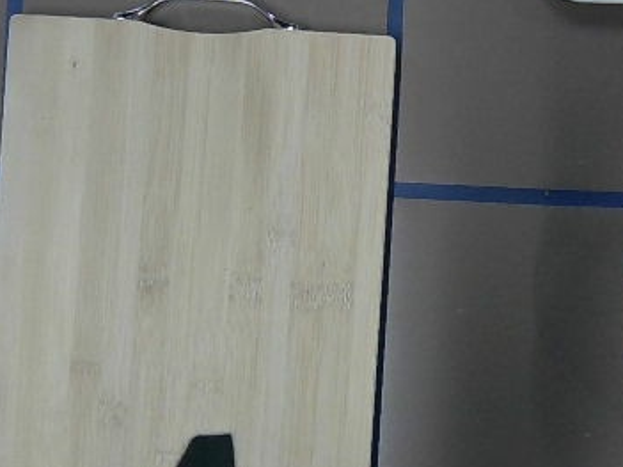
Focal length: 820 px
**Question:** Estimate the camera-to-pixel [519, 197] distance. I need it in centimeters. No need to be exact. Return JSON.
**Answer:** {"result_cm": 51}

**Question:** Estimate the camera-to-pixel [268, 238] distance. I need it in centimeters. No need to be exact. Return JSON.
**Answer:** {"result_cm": 52}

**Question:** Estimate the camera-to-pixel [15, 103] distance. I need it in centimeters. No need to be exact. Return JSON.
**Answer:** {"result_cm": 54}

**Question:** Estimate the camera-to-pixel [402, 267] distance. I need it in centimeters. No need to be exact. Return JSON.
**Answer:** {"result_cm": 52}

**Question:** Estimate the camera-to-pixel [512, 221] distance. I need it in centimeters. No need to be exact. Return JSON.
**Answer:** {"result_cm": 51}

